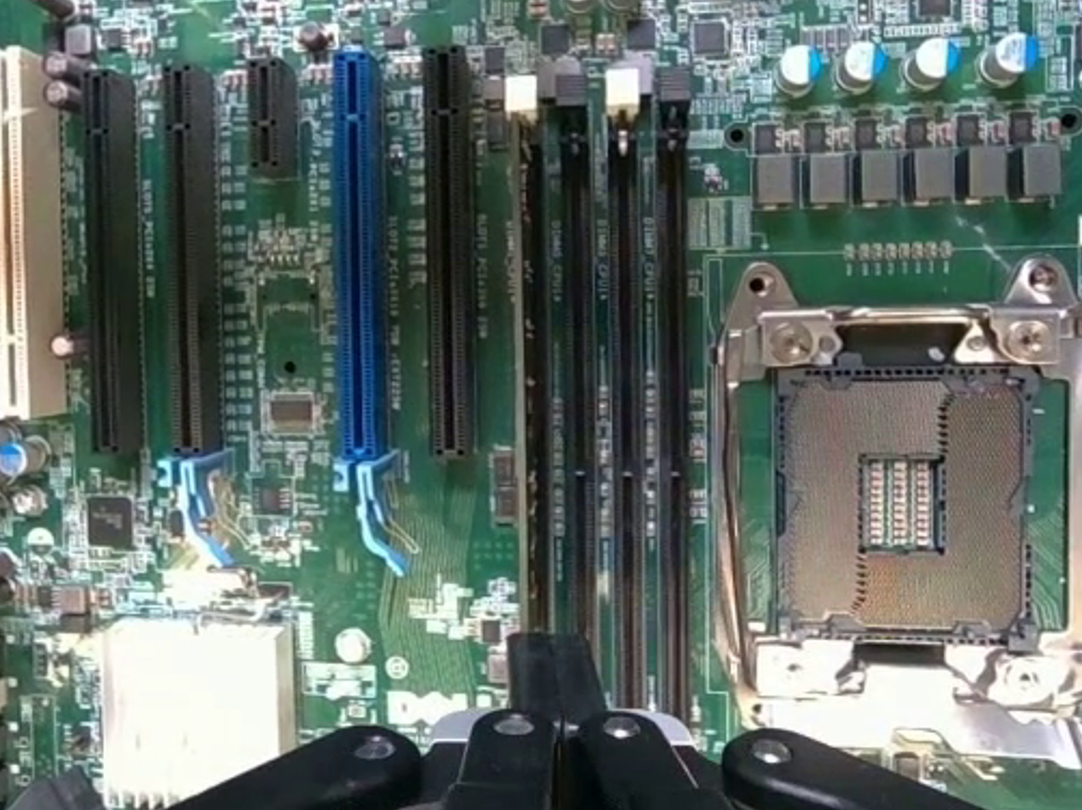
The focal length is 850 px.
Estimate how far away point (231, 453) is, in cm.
20.2
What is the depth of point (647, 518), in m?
0.187
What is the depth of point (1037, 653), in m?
0.175
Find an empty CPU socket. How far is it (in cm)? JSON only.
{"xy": [906, 505], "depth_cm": 18.0}
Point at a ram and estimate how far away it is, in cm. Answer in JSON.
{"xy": [531, 395], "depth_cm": 19.0}
